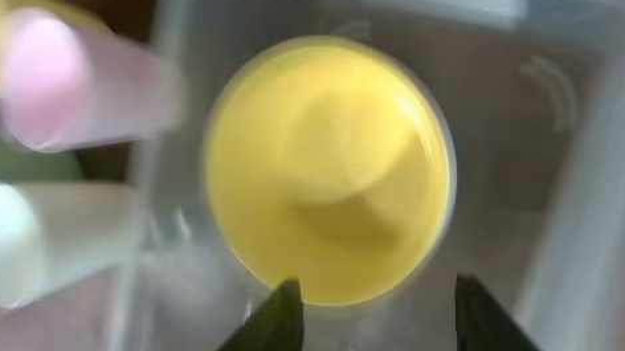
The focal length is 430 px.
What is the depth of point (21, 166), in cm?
30.5
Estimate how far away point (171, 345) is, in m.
0.325
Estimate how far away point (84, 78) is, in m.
0.233
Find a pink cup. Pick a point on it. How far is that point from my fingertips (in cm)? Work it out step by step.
Where the fingertips would meet: at (367, 301), depth ≈ 9.5 cm
Pink cup: at (90, 93), depth ≈ 23.5 cm
Ahead = object depth − fingertip depth = 23.5 − 9.5 = 14.0 cm
Right of the fingertips ≈ -15.3 cm
Down from the fingertips ≈ -6.3 cm
Total distance = √(ahead² + right² + down²) = √(14.0² + (-15.3)² + (-6.3)²) = 21.7 cm
